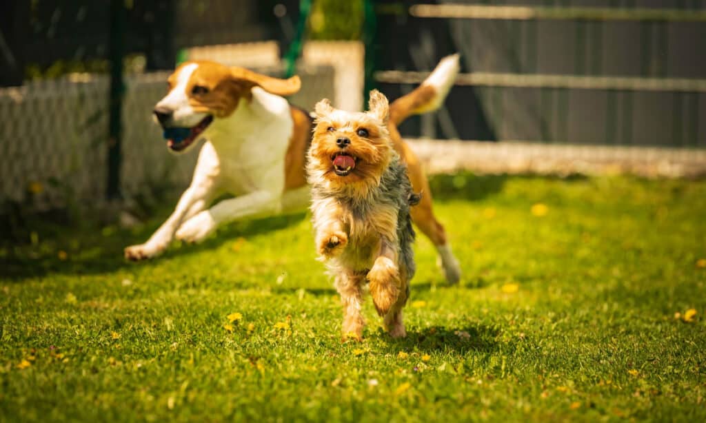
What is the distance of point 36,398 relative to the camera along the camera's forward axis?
12.8ft

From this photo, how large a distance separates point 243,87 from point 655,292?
3274 mm

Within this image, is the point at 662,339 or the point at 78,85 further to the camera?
the point at 78,85

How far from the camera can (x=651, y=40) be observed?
1173cm

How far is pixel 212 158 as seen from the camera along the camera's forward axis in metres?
6.50

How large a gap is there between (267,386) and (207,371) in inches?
12.3

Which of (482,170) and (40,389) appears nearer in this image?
(40,389)

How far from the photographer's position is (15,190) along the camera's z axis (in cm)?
814

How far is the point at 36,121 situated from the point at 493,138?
18.9ft

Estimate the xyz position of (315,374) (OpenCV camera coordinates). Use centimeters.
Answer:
(-17, 73, 438)

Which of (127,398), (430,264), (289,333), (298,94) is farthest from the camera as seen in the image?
(298,94)

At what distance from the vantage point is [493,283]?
7.34 metres

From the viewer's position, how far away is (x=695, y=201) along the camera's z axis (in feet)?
35.6

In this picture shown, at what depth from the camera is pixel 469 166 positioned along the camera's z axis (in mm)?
11953

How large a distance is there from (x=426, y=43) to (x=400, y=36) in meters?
0.32

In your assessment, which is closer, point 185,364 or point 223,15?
point 185,364

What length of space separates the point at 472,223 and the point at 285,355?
5.03m

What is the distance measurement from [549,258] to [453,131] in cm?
395

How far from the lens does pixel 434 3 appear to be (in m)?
11.8

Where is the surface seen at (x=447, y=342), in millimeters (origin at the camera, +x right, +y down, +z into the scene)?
(502, 701, 5227)

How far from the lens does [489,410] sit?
403cm

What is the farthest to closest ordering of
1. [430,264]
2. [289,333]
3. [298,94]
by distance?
[298,94] → [430,264] → [289,333]

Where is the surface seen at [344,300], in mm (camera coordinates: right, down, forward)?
(-46, 476, 5258)
